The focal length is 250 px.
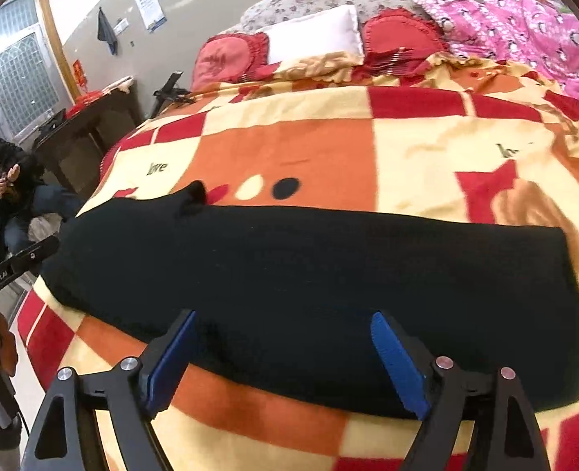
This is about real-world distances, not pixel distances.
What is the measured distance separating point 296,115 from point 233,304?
10.19 inches

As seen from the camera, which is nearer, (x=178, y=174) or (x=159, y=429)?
(x=159, y=429)

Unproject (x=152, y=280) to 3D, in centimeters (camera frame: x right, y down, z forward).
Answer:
(-10.3, 3.4, 16.7)

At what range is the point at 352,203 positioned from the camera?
0.675 feet

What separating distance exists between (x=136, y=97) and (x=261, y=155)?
1941mm

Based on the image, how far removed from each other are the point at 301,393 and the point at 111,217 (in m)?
0.250

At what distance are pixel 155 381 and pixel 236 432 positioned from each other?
2.88 inches

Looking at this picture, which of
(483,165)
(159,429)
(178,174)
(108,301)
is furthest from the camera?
(178,174)

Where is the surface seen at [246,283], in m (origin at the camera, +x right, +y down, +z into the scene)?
(-0.026, 0.029, 0.148)

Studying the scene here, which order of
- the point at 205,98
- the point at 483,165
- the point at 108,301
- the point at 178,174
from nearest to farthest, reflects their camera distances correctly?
the point at 108,301 → the point at 483,165 → the point at 178,174 → the point at 205,98

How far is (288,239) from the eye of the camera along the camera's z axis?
161 millimetres

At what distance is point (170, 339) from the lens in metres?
0.083

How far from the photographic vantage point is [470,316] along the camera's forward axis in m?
0.100

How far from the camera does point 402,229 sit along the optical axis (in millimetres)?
150

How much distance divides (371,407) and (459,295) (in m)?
0.074

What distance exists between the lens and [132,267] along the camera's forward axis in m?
0.178

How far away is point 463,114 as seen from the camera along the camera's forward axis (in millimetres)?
230

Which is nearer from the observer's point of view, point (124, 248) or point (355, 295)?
point (355, 295)

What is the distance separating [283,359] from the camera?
0.383 ft

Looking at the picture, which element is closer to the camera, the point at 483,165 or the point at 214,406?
the point at 214,406

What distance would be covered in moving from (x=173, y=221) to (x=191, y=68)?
1551 millimetres

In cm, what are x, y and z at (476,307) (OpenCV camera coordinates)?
(10.0, 3.7, 10.2)

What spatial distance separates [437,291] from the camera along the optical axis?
0.115m
